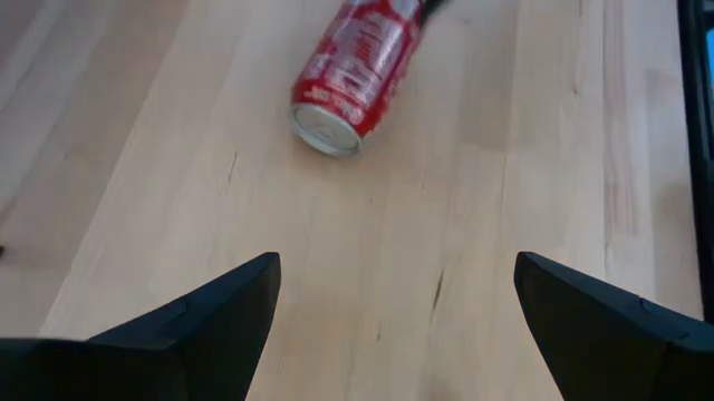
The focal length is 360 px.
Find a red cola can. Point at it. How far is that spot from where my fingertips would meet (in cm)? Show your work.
Where the fingertips would meet: at (393, 267), depth ≈ 11.0 cm
Red cola can: at (355, 68), depth ≈ 22.3 cm
Ahead = object depth - fingertip depth = 22.3 - 11.0 = 11.3 cm
Right of the fingertips ≈ -1.3 cm
Down from the fingertips ≈ -10.3 cm
Distance = sqrt(ahead^2 + right^2 + down^2) = sqrt(11.3^2 + (-1.3)^2 + (-10.3)^2) = 15.3 cm
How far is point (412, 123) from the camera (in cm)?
29.3
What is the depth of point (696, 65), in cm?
37.0
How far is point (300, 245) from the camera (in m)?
0.25
